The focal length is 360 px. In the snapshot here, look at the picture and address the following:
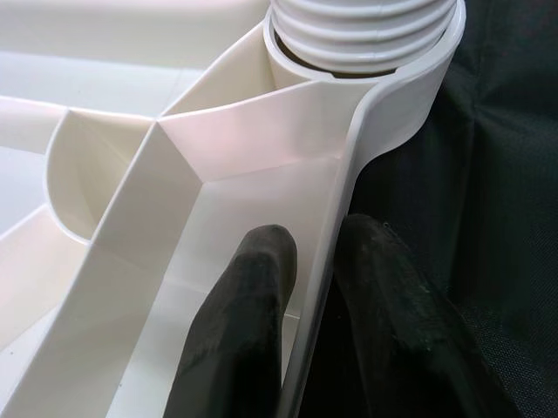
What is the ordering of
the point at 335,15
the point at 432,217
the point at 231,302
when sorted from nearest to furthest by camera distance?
the point at 231,302, the point at 335,15, the point at 432,217

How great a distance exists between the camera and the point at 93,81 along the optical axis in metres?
0.195

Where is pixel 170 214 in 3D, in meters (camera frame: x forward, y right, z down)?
(0.135, -0.043, 0.002)

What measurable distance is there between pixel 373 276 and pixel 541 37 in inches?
5.89

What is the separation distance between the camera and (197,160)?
138mm

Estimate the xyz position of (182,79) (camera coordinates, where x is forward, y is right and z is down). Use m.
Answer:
(0.176, -0.050, -0.065)

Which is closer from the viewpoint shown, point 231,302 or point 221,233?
point 231,302

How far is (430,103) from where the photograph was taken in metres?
0.116

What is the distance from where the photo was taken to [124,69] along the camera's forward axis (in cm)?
19.3

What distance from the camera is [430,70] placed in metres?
0.095

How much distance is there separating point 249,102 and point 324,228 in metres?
0.050

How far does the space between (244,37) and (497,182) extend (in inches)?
4.00

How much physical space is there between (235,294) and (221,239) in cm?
7.6

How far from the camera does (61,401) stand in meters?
0.098

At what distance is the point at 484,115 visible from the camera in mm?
136

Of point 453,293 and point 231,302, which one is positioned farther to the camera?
point 453,293

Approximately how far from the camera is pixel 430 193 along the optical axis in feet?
0.400

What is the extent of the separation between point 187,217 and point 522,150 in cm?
12.9

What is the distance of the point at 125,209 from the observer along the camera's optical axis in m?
0.115

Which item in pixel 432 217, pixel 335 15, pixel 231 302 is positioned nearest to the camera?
pixel 231 302

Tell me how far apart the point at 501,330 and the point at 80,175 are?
0.149 m

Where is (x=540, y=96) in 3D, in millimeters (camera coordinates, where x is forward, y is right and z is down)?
(136, 100, -44)

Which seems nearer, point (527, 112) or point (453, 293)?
point (453, 293)
